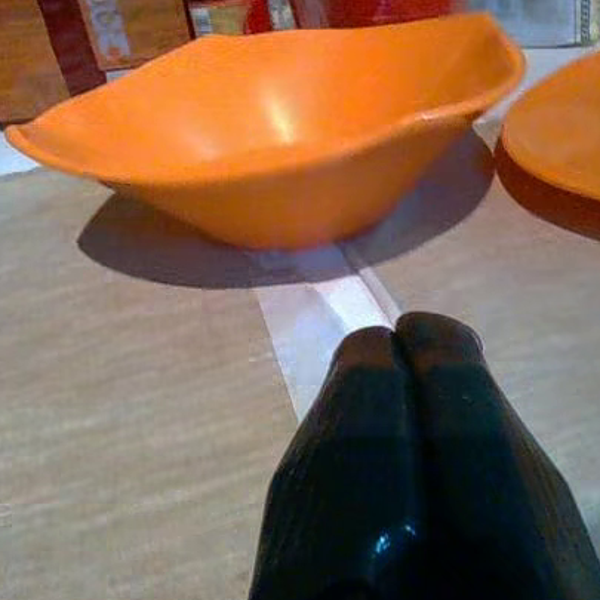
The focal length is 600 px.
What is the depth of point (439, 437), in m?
0.065
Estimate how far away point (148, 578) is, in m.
0.121
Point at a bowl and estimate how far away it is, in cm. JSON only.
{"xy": [282, 138], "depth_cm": 29.2}
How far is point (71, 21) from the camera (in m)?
0.414
